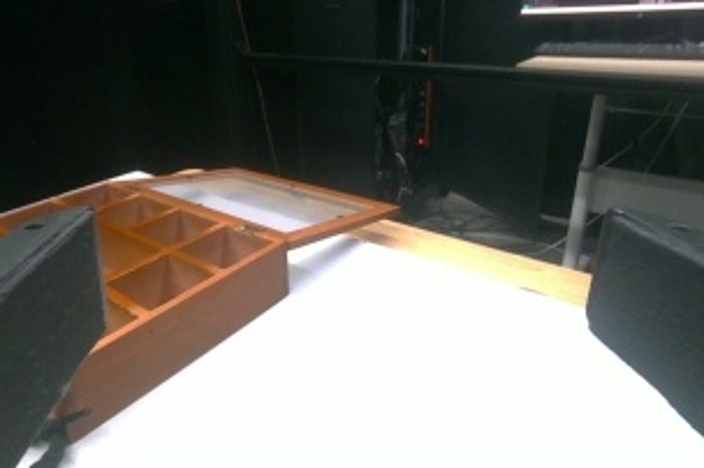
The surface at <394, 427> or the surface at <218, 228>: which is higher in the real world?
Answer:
The surface at <218, 228>
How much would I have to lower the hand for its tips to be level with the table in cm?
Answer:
Roughly 17.5 centimeters
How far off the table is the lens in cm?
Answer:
Roughly 21.6 centimeters
